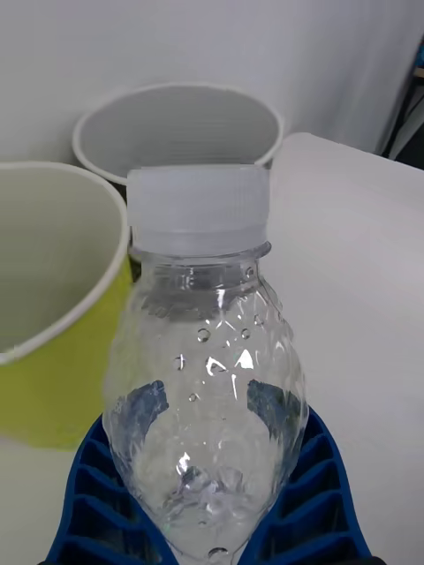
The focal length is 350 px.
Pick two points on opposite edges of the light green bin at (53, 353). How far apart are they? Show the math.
True span ≈ 28.9 cm
Edges: (66, 165), (66, 450)
Apparent span = 450 − 165 = 285 px
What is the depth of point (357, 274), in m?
0.522
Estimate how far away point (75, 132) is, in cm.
34.5
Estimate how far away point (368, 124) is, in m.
1.017
